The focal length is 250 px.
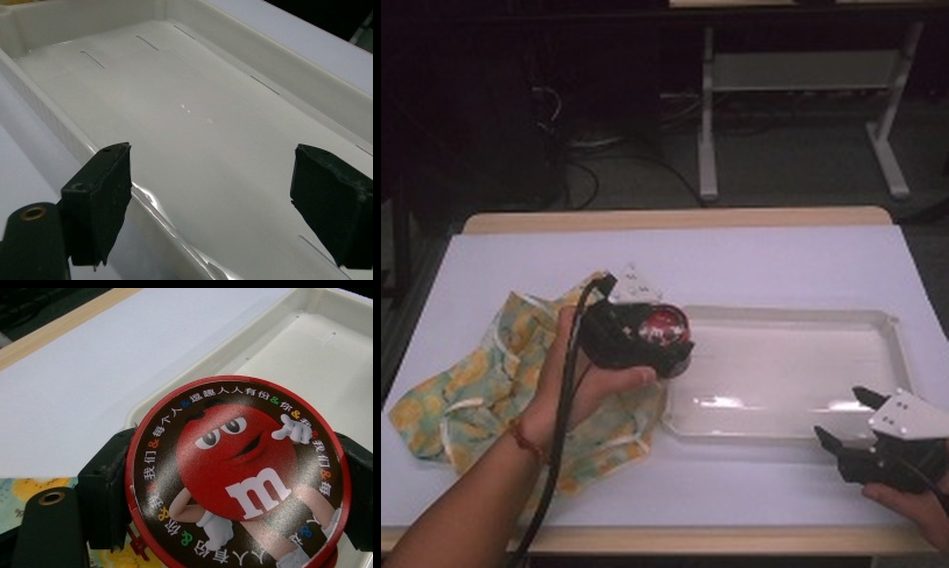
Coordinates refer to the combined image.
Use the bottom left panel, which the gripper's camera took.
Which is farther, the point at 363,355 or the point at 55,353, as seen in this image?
the point at 55,353

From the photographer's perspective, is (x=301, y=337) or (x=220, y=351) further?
(x=301, y=337)

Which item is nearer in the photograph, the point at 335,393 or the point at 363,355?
the point at 335,393

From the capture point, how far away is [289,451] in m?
0.076

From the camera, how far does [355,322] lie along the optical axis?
314 millimetres

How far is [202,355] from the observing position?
1.043ft

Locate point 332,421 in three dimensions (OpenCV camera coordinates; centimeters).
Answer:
(15.2, -0.7, 25.1)

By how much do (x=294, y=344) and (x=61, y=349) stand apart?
305 millimetres

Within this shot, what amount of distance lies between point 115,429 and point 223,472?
0.210 m

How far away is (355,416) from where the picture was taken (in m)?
0.253

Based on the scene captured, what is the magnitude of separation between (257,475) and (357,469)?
30 mm

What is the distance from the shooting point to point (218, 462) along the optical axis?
0.076 metres

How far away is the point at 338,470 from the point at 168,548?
0.054m

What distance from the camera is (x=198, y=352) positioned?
321 millimetres

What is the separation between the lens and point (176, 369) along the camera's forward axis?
308 mm

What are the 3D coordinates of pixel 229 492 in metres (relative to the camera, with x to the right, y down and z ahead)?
(0.012, 0.019, 0.072)

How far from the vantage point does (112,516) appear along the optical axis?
0.234 ft
